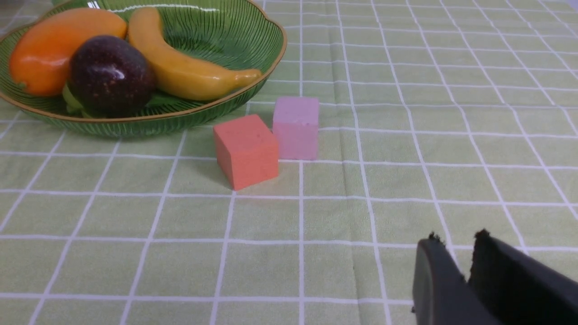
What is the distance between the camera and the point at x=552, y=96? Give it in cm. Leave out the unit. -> 40.0
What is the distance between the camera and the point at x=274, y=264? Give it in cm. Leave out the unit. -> 25.3
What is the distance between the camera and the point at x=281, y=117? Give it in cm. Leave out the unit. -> 30.5
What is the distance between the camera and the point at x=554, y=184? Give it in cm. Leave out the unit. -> 31.2
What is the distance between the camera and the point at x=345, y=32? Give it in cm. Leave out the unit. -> 49.2
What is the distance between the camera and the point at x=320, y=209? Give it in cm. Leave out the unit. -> 28.7
